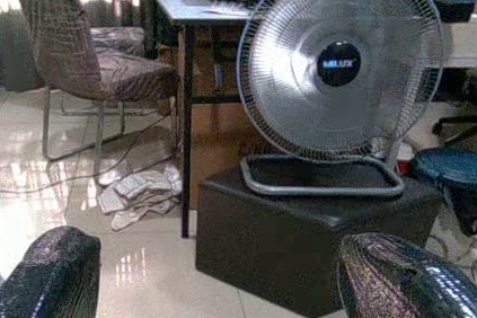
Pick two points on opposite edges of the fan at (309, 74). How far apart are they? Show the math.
Actual span ≈ 41.8 cm
Edge pixels: (238, 73), (438, 77)
Span in the image = √((438 − 238)² + (77 − 73)²) = 200 px
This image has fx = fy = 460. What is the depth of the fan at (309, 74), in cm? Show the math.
Depth = focal length × actual span ÷ span in the image = 460 × 41.8 ÷ 200 = 96.1 cm
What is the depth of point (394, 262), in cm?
8.1
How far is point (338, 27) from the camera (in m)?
0.952
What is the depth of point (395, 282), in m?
0.078
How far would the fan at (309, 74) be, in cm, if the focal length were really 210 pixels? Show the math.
Depth = focal length × actual span ÷ span in the image = 210 × 41.8 ÷ 200 = 43.9 cm
